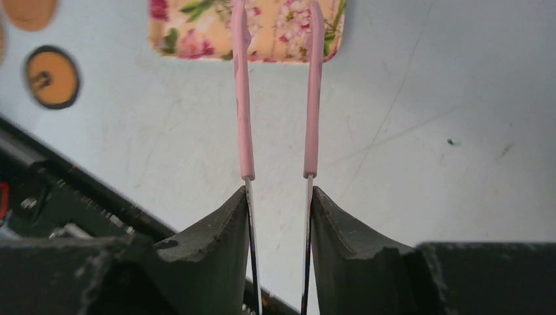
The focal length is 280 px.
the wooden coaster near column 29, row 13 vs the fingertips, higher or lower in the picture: Higher
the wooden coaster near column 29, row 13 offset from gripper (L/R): Left: 322 millimetres
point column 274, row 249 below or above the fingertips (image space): Below
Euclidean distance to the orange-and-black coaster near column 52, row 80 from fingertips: 392 millimetres
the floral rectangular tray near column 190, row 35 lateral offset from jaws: Left: 101 millimetres
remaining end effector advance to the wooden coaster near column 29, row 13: 292 millimetres
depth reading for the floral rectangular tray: 318 millimetres
